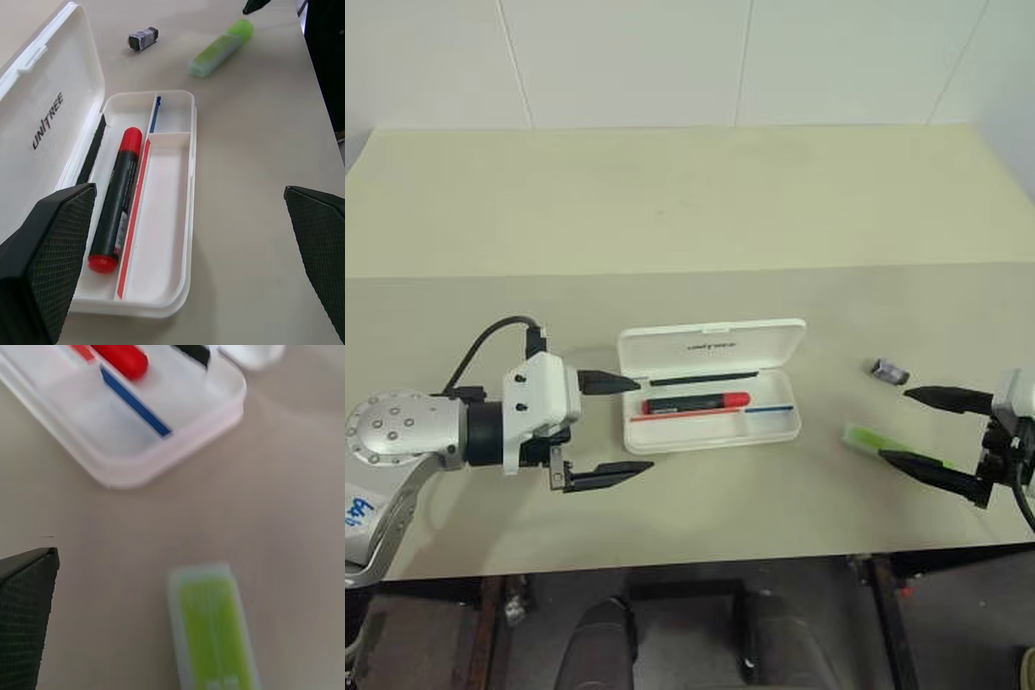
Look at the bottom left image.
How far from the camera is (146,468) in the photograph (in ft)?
0.659

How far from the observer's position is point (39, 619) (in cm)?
8.8

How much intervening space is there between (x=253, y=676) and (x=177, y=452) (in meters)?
0.104

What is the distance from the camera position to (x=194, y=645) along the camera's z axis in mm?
162

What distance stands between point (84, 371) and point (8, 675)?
0.620 ft

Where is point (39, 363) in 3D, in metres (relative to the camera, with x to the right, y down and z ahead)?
(-0.072, -0.083, 0.241)

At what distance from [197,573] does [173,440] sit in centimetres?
6.3

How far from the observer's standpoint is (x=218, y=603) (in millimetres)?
169

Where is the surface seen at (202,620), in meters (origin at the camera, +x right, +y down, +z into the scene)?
(0.011, 0.039, 0.166)

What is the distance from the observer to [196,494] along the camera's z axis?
19.8cm

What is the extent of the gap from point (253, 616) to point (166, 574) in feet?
0.121

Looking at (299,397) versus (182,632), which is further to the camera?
(299,397)

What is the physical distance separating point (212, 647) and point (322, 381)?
0.492ft

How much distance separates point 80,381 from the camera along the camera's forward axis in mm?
232

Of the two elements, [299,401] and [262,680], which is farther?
[299,401]

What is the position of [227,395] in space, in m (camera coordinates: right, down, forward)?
(0.027, -0.060, 0.222)

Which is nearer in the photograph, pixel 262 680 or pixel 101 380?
pixel 262 680

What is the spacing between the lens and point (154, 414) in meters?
0.217

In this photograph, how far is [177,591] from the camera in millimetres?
173

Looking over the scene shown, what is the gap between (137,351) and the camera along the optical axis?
23.3 cm

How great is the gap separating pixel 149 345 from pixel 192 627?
0.158 m
